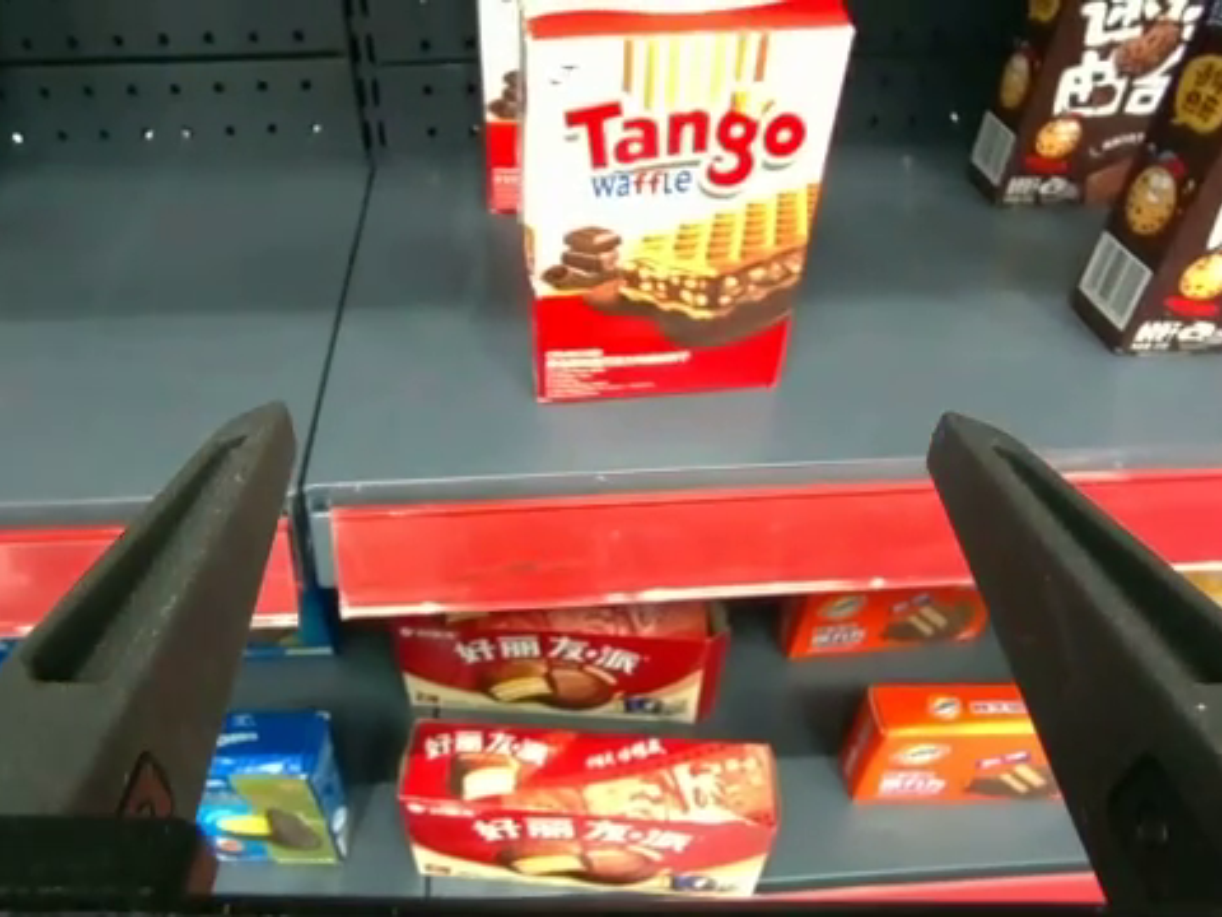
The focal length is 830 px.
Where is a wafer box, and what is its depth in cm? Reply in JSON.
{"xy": [678, 189], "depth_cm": 27.1}
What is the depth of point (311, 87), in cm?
46.0
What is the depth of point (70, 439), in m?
0.31
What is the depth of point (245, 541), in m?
0.10
